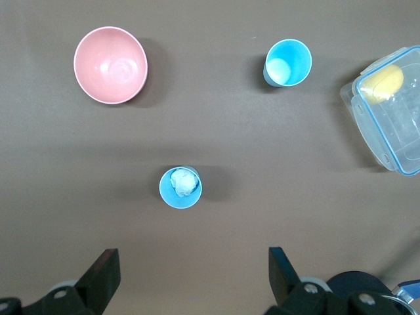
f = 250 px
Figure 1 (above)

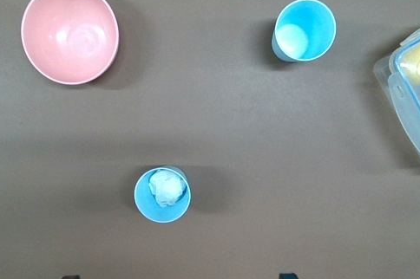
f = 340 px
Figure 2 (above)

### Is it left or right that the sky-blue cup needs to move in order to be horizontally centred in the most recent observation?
Left.

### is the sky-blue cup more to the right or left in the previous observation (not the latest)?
Right.

